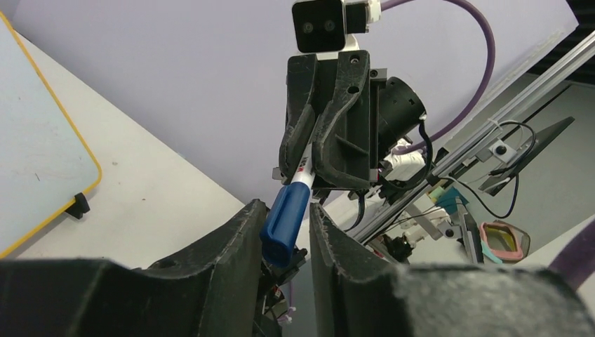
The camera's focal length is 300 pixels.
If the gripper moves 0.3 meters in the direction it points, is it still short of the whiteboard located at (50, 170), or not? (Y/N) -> N.
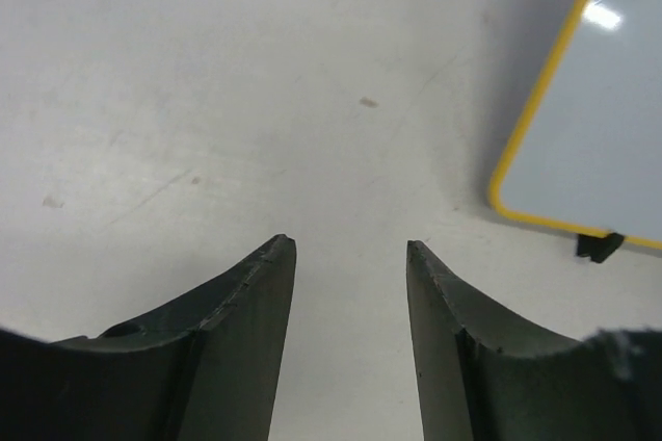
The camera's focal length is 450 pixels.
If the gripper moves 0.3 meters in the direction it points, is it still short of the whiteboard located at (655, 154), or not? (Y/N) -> N.
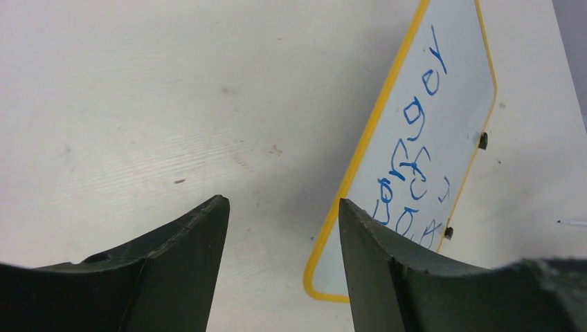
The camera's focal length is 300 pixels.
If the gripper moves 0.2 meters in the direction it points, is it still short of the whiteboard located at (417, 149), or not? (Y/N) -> N.
